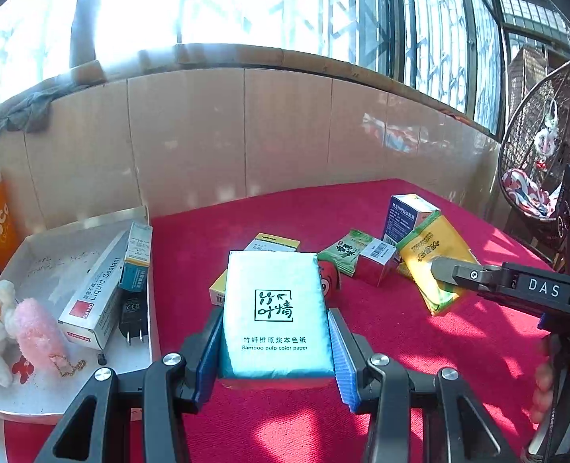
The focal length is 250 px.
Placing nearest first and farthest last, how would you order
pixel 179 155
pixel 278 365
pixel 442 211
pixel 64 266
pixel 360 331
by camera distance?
pixel 278 365
pixel 360 331
pixel 64 266
pixel 179 155
pixel 442 211

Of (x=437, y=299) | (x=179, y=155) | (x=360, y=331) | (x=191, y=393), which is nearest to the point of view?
(x=191, y=393)

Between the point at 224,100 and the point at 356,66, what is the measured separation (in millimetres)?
379

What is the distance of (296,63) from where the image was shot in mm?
436

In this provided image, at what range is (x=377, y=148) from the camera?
599 mm

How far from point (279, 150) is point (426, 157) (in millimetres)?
597

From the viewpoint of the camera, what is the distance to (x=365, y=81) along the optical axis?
1.778 feet

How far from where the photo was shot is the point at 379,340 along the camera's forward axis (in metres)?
0.20

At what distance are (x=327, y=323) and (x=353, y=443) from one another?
4.25 inches

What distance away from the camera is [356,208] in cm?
45.0

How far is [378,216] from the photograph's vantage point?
426 mm

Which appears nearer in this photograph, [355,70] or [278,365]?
[278,365]

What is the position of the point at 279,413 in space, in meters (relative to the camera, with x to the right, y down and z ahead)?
(-0.003, 0.130, 0.141)

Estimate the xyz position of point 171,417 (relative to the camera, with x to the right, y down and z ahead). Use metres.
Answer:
(-0.031, 0.050, 0.047)

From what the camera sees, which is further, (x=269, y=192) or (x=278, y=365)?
(x=269, y=192)

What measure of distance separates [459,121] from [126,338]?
1262mm

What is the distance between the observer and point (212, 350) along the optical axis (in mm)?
86

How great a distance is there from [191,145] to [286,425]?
406 millimetres

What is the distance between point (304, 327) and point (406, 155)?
2.431 ft

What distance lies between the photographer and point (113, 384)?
0.06 meters

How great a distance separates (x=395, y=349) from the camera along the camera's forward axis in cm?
19.1

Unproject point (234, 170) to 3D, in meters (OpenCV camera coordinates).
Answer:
(-0.093, -0.114, 0.439)

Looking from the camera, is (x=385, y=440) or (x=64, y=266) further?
(x=64, y=266)
